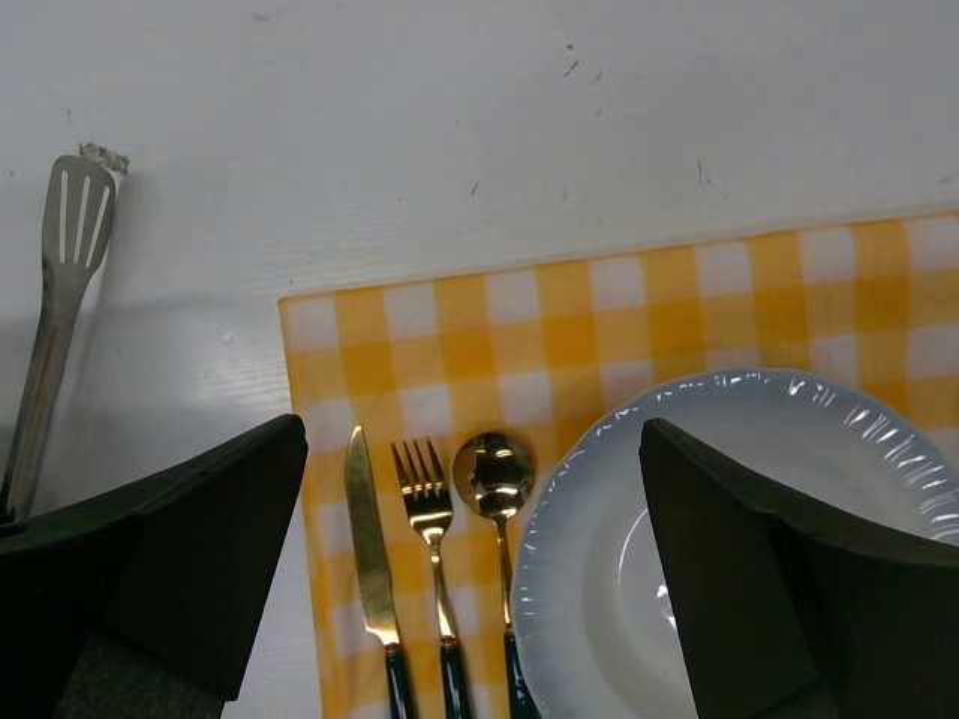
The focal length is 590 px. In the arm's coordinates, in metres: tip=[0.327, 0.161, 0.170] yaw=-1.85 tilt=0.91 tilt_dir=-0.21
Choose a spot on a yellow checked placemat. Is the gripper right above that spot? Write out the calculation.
Yellow checked placemat: pixel (534, 351)
Where the gripper would land: (511, 404)
Offset right in the picture ≈ 0.011 m
Offset up in the picture ≈ 0.026 m
Picture right, in the arm's axes = (cos(yaw), sin(yaw)) = (cos(-1.85), sin(-1.85)) = (-0.276, -0.961)
Picture up, in the arm's axes = (-sin(yaw), cos(yaw)) = (0.961, -0.276)
Move = offset right × picture right + offset up × picture up = 0.011 × (-0.276, -0.961) + 0.026 × (0.961, -0.276) = (0.022, -0.018) m
Goal = tip + move = (0.327, 0.161) + (0.022, -0.018) = (0.349, 0.143) m
Length of the move = √(0.022² + (-0.018)²) = 0.028 m
Lined up (within 0.02 m)? 0.028 ≥ 0.02, so no
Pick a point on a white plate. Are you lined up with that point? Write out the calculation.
White plate: pixel (601, 655)
Where the gripper would land: (511, 404)
Offset right in the picture ≈ 0.042 m
Offset up in the picture ≈ -0.115 m
Picture right, in the arm's axes = (cos(yaw), sin(yaw)) = (cos(-1.85), sin(-1.85)) = (-0.276, -0.961)
Picture up, in the arm's axes = (-sin(yaw), cos(yaw)) = (0.961, -0.276)
Move = offset right × picture right + offset up × picture up = 0.042 × (-0.276, -0.961) + (-0.115) × (0.961, -0.276) = (-0.122, -0.009) m
Goal = tip + move = (0.327, 0.161) + (-0.122, -0.009) = (0.205, 0.152) m
Length of the move = √((-0.122)² + (-0.009)²) = 0.122 m
Lined up (within 0.02 m)? 0.122 ≥ 0.02, so no
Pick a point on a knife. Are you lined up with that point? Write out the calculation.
Knife: pixel (361, 493)
Where the gripper would land: (511, 404)
Offset right in the picture ≈ -0.077 m
Offset up in the picture ≈ -0.046 m
Picture right, in the arm's axes = (cos(yaw), sin(yaw)) = (cos(-1.85), sin(-1.85)) = (-0.276, -0.961)
Picture up, in the arm's axes = (-sin(yaw), cos(yaw)) = (0.961, -0.276)
Move = offset right × picture right + offset up × picture up = -0.077 × (-0.276, -0.961) + (-0.046) × (0.961, -0.276) = (-0.023, 0.087) m
Goal = tip + move = (0.327, 0.161) + (-0.023, 0.087) = (0.304, 0.248) m
Length of the move = √((-0.023)² + 0.087²) = 0.090 m
Lined up (within 0.02 m)? 0.090 ≥ 0.02, so no
